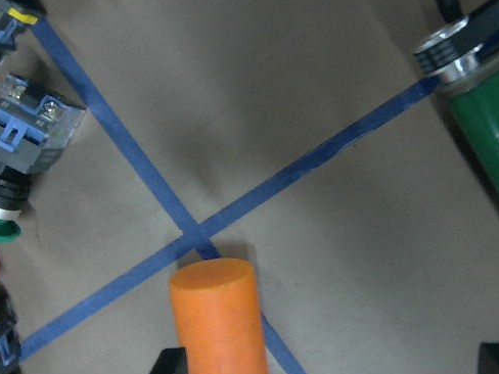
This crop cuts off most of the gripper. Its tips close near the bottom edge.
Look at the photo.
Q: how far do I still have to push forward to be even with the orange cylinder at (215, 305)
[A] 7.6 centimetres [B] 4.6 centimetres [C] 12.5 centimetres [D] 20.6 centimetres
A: A
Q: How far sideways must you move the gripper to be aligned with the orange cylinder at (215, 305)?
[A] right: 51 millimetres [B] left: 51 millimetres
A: B
